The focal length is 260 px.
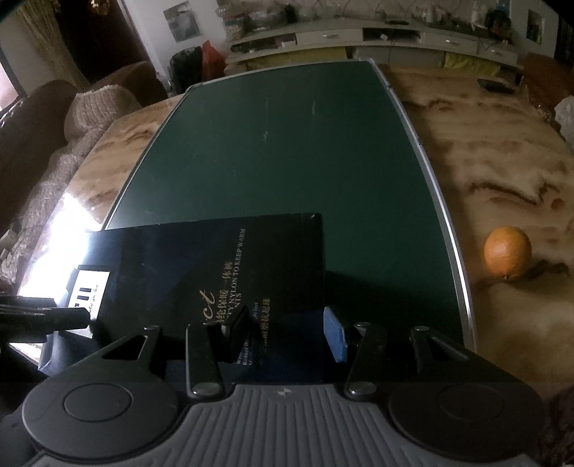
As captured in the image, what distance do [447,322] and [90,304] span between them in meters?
0.33

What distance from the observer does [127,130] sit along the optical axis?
26.76 inches

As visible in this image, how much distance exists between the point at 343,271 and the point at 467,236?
0.569 feet

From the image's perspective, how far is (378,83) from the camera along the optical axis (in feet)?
1.64

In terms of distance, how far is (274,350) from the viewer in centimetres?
13.5

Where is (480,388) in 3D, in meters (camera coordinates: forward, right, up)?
(0.046, 0.048, -0.035)

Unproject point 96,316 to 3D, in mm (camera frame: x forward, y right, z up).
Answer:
(166, -146, -54)

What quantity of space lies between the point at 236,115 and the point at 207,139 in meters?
0.09

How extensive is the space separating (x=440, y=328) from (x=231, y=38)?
2.01 m

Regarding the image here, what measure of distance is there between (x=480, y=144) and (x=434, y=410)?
0.51m

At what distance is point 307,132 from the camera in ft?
1.42

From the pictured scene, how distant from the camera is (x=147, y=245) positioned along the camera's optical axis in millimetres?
186

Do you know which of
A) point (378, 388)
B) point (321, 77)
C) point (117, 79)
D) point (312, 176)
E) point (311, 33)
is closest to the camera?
point (378, 388)

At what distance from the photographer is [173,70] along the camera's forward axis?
1.57 meters

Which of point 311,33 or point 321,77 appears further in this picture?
point 311,33

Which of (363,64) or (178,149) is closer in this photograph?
(178,149)

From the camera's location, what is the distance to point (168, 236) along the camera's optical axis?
0.610ft

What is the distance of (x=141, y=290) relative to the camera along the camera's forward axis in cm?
17.0

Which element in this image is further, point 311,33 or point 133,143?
point 311,33

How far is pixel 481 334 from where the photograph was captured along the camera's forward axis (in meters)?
0.22

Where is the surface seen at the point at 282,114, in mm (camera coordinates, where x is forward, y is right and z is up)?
(482, -4, 261)

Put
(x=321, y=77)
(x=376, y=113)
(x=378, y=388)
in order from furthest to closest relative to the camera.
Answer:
(x=321, y=77)
(x=376, y=113)
(x=378, y=388)

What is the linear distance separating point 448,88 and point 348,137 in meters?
0.38
